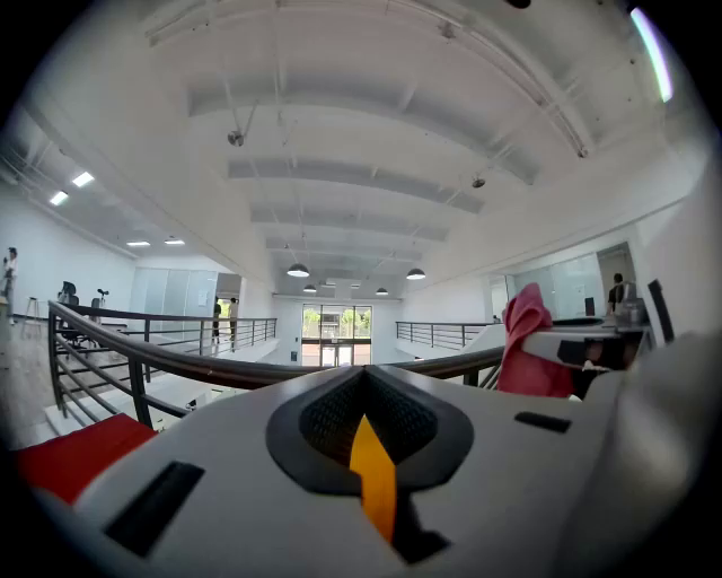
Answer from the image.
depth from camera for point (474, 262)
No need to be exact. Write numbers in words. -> Three hundred sixty-one centimetres
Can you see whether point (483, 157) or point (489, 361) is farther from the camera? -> Point (483, 157)
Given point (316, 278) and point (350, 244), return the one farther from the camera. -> Point (316, 278)
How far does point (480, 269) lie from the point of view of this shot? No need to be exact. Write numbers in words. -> Three hundred forty-four centimetres
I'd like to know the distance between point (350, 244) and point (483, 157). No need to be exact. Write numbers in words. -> Three hundred sixty-one centimetres
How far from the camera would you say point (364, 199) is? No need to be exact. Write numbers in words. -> Three hundred nineteen centimetres
